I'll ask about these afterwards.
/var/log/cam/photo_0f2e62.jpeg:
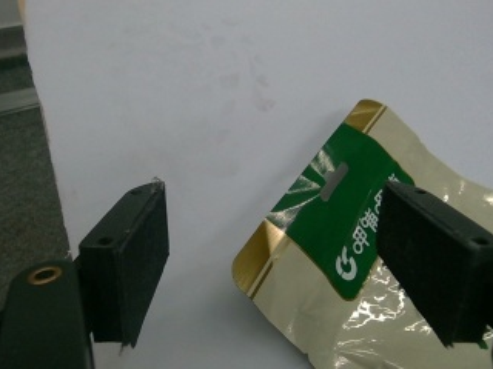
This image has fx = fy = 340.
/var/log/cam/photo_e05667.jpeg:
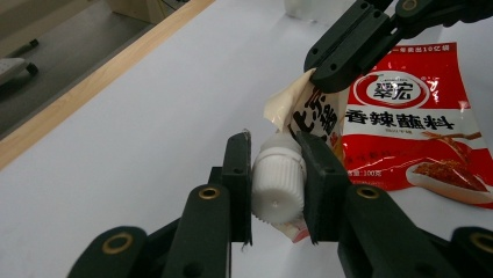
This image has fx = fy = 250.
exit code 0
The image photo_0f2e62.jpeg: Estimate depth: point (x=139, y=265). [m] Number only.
0.076
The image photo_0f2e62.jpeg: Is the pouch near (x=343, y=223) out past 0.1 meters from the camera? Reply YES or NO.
YES
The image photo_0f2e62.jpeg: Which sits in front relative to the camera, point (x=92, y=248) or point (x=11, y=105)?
point (x=92, y=248)
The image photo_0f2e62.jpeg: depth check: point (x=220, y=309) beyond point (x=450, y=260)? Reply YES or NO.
YES
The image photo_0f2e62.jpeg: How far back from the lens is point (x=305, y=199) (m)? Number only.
0.139
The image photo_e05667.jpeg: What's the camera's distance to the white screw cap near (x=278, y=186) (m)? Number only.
0.083
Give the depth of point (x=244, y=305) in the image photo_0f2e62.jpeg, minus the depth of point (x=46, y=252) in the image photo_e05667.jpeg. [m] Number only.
-0.118
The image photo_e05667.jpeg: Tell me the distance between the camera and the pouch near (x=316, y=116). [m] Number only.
0.141
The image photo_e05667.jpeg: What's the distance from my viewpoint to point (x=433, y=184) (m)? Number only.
0.236
